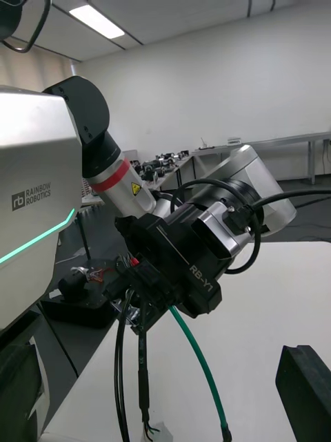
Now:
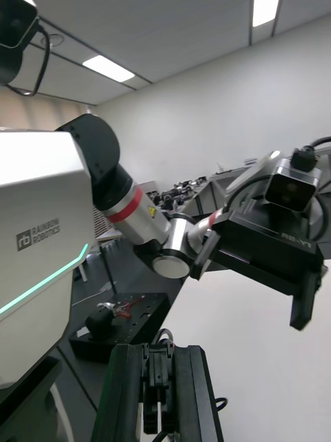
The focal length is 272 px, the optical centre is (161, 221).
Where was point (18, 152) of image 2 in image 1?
[16, 116]
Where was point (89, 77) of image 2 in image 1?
[75, 29]
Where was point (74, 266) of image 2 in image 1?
[61, 229]
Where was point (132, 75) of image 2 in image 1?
[122, 33]
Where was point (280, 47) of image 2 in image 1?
[278, 23]
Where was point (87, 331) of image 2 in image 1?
[60, 293]
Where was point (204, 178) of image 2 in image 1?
[186, 152]
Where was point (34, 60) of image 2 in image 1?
out of view
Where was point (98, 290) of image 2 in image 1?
[71, 254]
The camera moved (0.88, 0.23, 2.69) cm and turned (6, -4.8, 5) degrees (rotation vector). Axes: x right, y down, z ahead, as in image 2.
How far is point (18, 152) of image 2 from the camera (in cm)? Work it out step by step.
Match in image 1: (16, 116)
Lens distortion: small
Corrected for the turn = (16, 116) rotated by (-6, 4.8, -5) degrees = (41, 162)
Parallax in x = 41 - 18 = 23 px
Pixels from centre = 41 - 161 = -120 px
Depth = (focal length · move right - pixels from centre · move ahead) / parallax = (272 · 0.88 - (-120) · 2.69) / 23 = (239.36 - (-322.8)) / 23 = 562.16 / 23 = 24.4 cm
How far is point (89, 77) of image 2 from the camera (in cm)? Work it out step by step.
Match in image 1: (75, 29)
Lens distortion: too large to triangulate
Depth ≈ 429.8 cm
